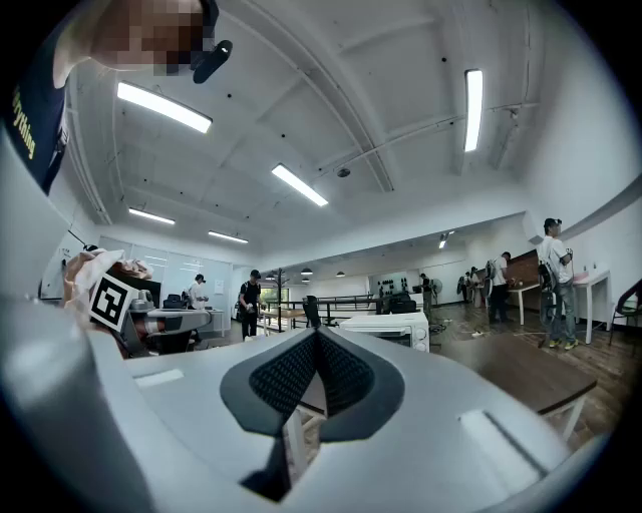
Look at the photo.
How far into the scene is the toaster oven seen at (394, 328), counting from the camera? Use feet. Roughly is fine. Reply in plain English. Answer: I'd estimate 2 feet.
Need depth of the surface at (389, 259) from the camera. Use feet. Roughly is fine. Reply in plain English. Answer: I'd estimate 17 feet.
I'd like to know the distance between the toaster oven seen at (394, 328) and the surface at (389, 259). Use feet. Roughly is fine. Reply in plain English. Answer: roughly 16 feet
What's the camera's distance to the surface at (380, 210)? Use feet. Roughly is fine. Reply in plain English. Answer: 11 feet, roughly.
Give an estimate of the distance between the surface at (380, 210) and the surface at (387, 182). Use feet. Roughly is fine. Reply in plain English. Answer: Just about 2 feet.
